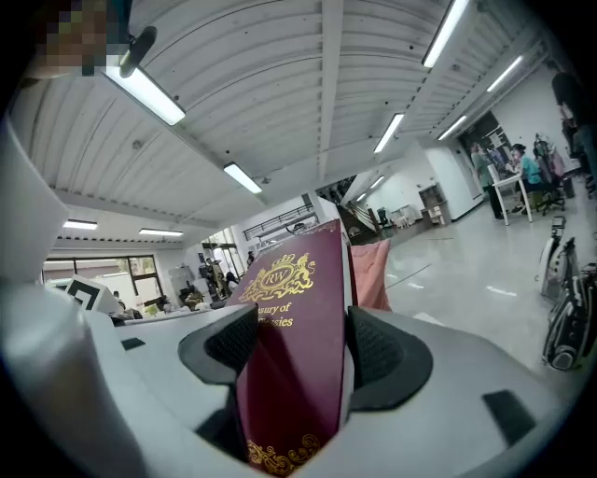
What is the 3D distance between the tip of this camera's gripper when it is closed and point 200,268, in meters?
6.032

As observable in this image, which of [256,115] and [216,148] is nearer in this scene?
[256,115]

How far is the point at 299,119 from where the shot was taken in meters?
1.830

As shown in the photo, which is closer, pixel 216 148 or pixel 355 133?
pixel 216 148

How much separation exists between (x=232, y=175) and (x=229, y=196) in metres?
1.386

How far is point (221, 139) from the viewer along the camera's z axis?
1642mm

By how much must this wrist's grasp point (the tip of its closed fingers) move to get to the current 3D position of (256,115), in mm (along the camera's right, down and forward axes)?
(-589, -1725, 1399)

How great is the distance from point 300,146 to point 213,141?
1625 mm

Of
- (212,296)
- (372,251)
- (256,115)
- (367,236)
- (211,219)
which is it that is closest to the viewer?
(372,251)

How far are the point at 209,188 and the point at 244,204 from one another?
1.557 metres

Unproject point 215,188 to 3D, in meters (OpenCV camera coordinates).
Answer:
(-1.820, -1.087, 2.693)

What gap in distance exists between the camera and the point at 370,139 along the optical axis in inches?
112.83

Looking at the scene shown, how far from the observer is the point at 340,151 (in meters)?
3.127

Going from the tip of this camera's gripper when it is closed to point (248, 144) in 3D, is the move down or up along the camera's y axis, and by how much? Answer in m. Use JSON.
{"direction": "up", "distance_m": 1.588}

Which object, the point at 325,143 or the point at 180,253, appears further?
the point at 180,253

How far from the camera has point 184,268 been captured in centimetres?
403.6

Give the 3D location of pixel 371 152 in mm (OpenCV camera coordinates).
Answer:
(2163, -2580, 3587)

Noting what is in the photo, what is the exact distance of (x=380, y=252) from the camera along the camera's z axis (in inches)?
33.89

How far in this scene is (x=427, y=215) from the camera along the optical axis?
3605 mm

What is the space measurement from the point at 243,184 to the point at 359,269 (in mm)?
2409

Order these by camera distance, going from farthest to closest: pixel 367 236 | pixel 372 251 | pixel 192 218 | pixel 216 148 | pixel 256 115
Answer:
1. pixel 367 236
2. pixel 192 218
3. pixel 216 148
4. pixel 256 115
5. pixel 372 251

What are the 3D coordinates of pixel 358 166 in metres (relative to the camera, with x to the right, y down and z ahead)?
(1.914, -2.333, 4.101)

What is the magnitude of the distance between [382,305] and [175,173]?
3.142m

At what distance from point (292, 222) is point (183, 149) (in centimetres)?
296.2

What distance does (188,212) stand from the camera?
3.010 m

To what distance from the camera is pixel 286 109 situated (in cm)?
158.2

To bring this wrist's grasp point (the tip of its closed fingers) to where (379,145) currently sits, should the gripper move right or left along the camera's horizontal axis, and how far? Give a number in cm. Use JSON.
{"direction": "right", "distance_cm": 172.8}
